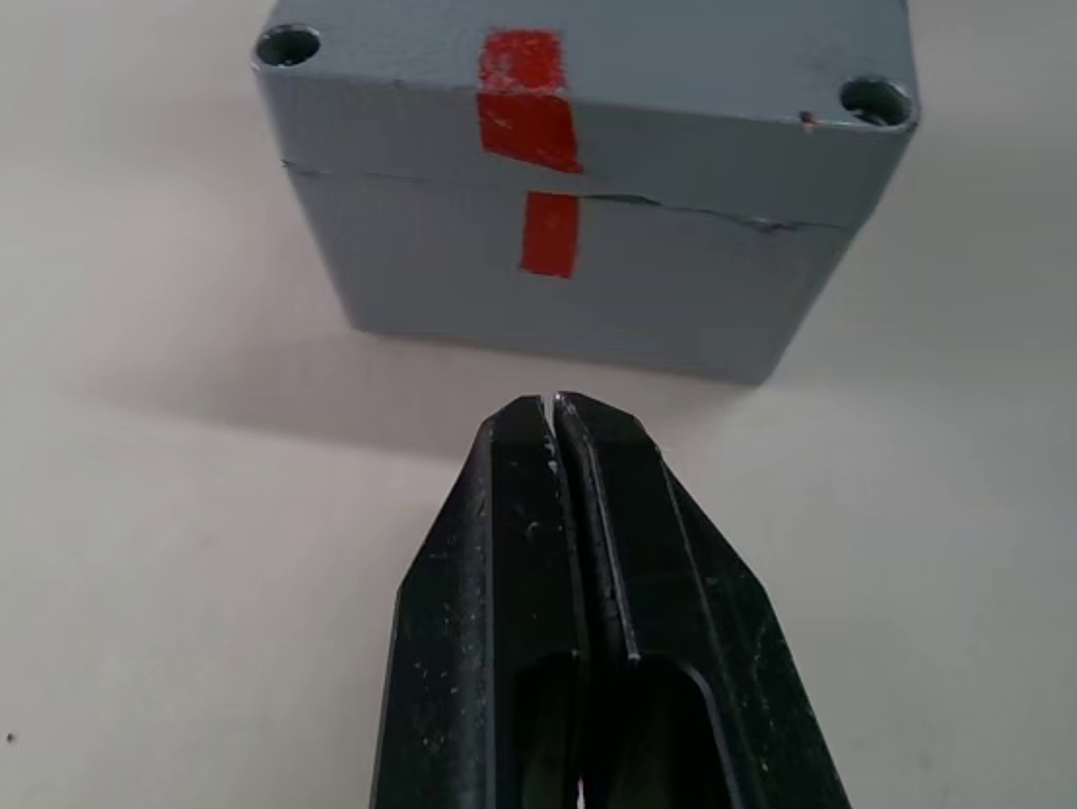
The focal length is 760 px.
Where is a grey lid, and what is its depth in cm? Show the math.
Location: (632, 12)
Edge pixels: (310, 59), (910, 59)
Span in pixels = 910 - 310 = 600 px
Real span ≈ 7.1 cm
Distance from the camera = focal length · real span / span in pixels = 760 · 7.1 / 600 = 9.0 cm
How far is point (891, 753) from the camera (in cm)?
10.0
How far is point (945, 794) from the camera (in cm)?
9.7
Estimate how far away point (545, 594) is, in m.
0.062
